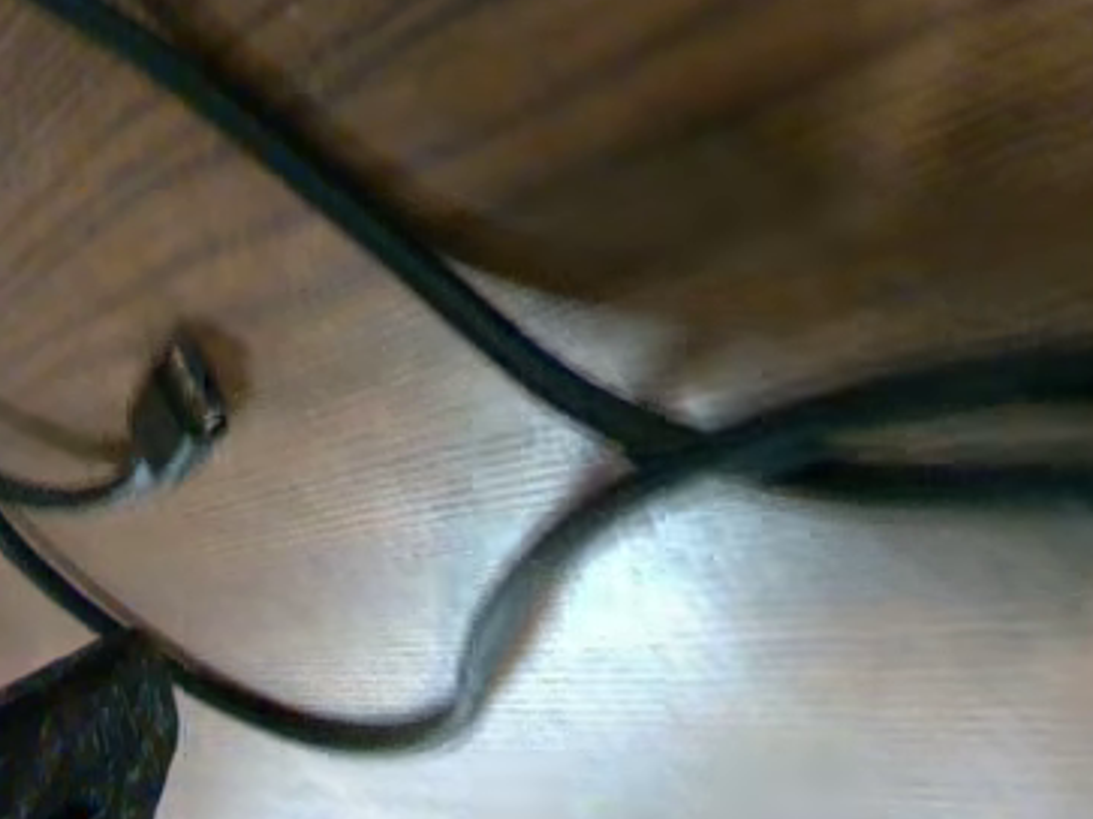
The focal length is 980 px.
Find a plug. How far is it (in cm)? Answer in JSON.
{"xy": [179, 417], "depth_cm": 15.6}
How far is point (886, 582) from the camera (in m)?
0.116
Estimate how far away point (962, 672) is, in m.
0.118
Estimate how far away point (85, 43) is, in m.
0.128
